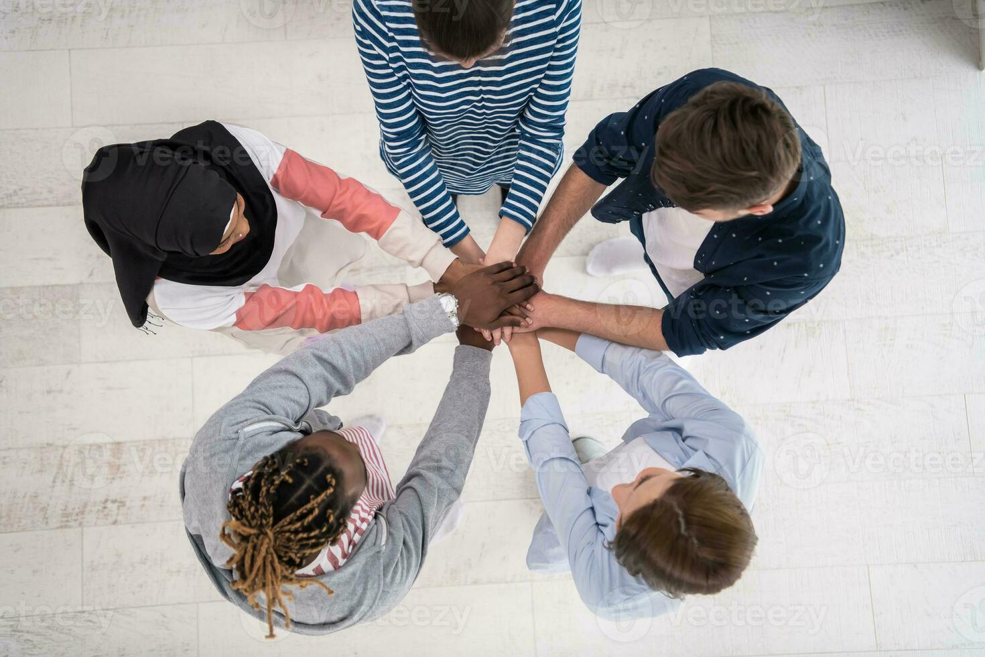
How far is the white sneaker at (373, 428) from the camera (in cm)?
211.1
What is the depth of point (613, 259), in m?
2.143
